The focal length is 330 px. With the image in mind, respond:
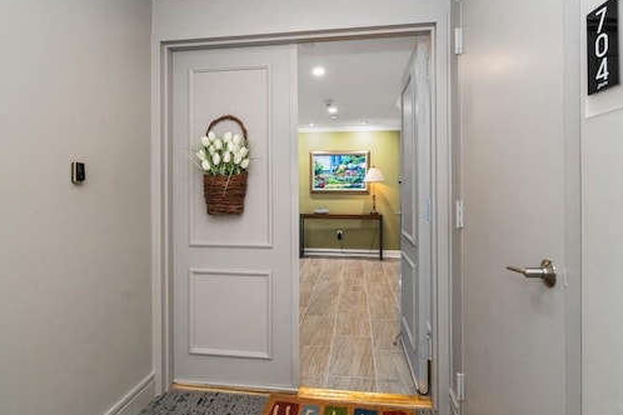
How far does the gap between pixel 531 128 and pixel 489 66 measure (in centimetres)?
42

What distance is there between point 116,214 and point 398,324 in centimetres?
260

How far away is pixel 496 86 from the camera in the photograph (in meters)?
1.23

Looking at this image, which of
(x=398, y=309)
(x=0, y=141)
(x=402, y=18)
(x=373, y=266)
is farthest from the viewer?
(x=373, y=266)

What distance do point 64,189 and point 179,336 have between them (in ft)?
3.93

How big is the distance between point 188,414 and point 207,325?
18.9 inches

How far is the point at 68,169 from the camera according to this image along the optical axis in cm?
142

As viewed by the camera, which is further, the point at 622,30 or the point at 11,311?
the point at 11,311

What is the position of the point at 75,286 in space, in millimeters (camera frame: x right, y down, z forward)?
(-1068, 358, 1481)

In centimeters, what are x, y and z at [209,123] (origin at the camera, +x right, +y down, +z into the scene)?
(-65, -54, 207)

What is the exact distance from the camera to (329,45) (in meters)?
2.50

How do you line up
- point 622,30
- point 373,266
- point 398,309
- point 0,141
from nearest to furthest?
point 622,30 < point 0,141 < point 398,309 < point 373,266

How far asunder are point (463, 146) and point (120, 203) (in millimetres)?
1790

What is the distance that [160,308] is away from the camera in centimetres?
203

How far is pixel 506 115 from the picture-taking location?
116 centimetres

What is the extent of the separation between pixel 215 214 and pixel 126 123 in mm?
709

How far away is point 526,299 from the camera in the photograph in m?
1.05

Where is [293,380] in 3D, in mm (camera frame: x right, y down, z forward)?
(-113, 1075, 2059)

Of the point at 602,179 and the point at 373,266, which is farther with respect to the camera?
the point at 373,266

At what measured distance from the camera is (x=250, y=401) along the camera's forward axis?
197cm

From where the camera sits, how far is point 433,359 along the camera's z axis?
189 centimetres

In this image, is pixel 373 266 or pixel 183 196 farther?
pixel 373 266

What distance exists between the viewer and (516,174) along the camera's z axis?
1.10 metres
